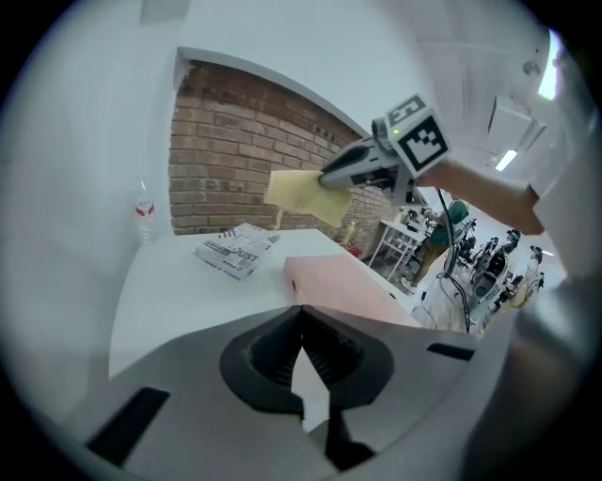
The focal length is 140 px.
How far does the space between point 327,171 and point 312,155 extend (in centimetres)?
70.4

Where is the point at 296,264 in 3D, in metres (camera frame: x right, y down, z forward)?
(-0.008, 0.070, 0.375)

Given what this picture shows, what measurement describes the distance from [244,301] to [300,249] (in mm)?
317

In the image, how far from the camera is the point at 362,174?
182 millimetres

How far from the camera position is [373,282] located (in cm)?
38.8

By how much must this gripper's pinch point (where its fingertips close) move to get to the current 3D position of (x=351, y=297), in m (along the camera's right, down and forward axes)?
(0.114, 0.088, 0.203)

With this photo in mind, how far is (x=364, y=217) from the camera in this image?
1.534 m

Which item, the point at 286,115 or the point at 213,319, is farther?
the point at 286,115

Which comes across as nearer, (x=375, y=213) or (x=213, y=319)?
(x=213, y=319)

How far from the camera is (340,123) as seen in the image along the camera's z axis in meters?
0.778

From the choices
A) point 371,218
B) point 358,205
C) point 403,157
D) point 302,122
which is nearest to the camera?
point 403,157

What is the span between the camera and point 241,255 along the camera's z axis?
1.251 feet

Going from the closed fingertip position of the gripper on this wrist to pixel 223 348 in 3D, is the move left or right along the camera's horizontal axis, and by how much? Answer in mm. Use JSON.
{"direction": "left", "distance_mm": 43}

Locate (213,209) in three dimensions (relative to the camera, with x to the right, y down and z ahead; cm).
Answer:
(-42.3, -14.4, 63.0)

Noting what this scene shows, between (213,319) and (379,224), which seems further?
(379,224)

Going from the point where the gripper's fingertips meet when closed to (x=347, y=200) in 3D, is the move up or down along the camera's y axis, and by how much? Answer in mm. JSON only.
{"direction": "up", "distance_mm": 124}

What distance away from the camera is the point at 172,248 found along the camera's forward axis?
1.170 ft

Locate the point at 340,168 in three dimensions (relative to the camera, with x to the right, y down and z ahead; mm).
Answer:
(63, -108, 201)

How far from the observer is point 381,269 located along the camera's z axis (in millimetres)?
2173

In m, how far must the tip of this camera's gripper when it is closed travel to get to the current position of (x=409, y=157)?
0.188

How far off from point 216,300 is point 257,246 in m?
0.206

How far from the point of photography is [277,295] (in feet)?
1.115

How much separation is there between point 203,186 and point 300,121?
0.604 m

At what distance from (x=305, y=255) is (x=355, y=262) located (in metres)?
0.185

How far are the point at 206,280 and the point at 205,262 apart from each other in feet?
0.233

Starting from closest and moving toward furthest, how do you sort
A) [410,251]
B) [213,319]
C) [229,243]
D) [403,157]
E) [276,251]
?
[403,157], [213,319], [229,243], [276,251], [410,251]

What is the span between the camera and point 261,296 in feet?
1.060
